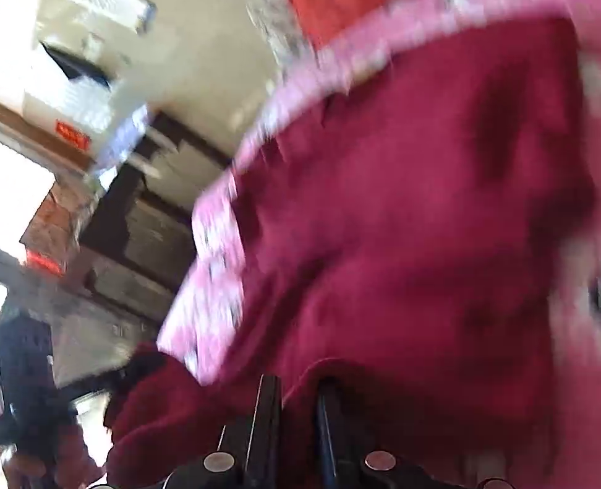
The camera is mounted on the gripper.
The distance from the camera to the spot at pixel (40, 138) is 2141 mm.
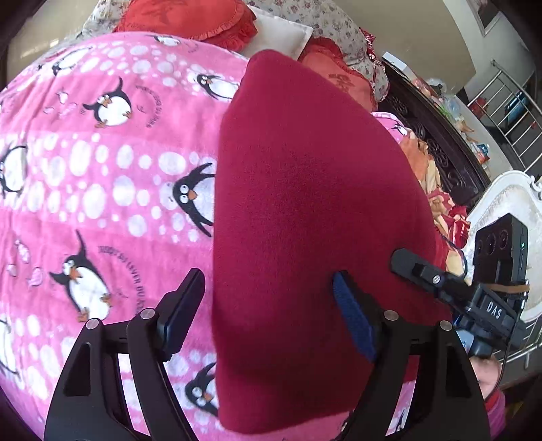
The distance from the camera to the spot at pixel (270, 132) is 125 mm.
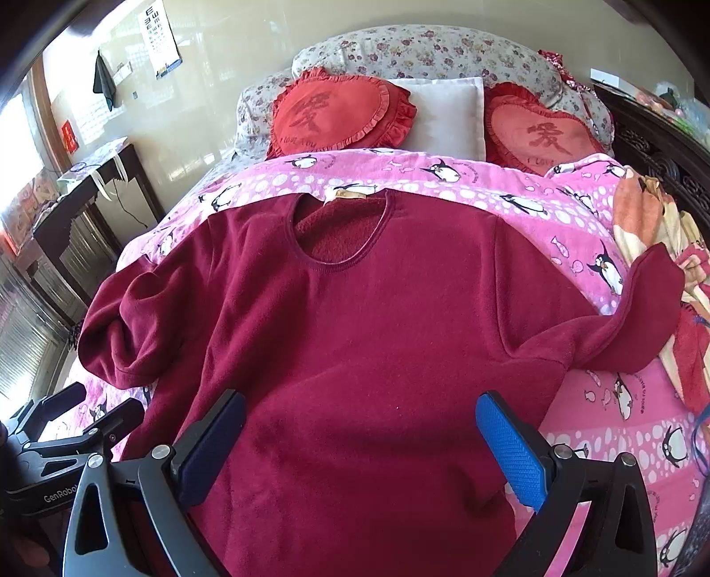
The distance from the camera to the spot at pixel (282, 85) is 626 mm.
